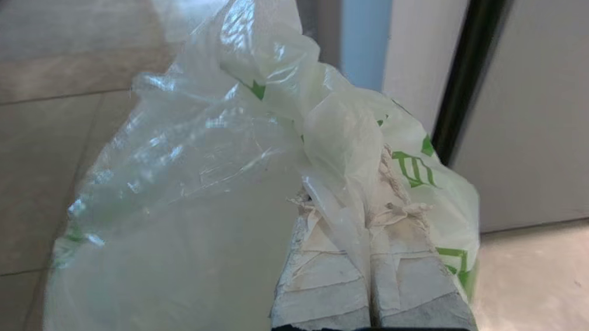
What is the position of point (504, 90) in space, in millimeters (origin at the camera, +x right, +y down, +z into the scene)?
(276, -100, 481)

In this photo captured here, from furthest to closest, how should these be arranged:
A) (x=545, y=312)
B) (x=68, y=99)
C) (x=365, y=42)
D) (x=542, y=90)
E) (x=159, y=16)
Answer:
(x=159, y=16)
(x=68, y=99)
(x=545, y=312)
(x=365, y=42)
(x=542, y=90)

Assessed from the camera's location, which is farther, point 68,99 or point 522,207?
point 68,99

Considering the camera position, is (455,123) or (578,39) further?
(455,123)

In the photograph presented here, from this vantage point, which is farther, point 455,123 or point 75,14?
point 75,14

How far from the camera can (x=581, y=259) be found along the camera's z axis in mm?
751

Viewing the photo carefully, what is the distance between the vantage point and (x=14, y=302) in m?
0.80

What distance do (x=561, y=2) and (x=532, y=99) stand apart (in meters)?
0.14

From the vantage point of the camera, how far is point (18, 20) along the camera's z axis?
1.60 meters

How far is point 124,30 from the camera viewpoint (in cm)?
149.4

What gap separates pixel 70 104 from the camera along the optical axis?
3.996 ft

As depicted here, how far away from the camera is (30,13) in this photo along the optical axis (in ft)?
5.37

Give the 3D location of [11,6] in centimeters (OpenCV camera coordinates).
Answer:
(-120.5, -68.2, 168.7)

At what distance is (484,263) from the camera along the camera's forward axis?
2.522 feet

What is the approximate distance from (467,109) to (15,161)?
115.2 cm

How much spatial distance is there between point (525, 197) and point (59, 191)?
1.08 meters

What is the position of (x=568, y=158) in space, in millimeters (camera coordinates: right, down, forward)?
(468, -13, 612)

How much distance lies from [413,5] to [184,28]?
4.046 feet

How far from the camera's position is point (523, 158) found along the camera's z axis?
1.957 feet

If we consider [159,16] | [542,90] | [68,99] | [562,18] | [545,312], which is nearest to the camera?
[562,18]

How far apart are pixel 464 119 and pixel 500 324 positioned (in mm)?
430

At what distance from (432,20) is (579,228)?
2.177ft

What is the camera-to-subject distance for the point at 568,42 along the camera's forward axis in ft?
1.42
